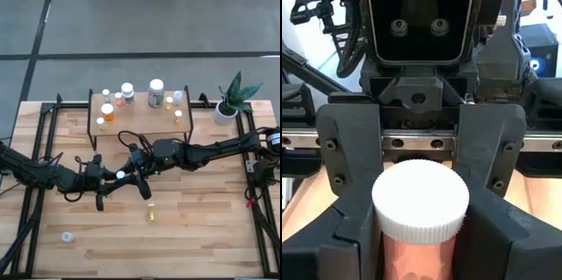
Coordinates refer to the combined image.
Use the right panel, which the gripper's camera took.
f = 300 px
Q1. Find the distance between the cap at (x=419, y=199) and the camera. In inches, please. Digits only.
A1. 3.1

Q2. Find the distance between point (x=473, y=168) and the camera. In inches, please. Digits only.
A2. 4.9

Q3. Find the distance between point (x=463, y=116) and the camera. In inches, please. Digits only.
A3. 5.0

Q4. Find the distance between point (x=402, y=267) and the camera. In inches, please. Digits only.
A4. 3.2

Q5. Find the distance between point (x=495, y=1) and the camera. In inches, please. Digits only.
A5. 5.1

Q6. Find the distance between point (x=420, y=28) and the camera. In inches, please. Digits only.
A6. 5.2

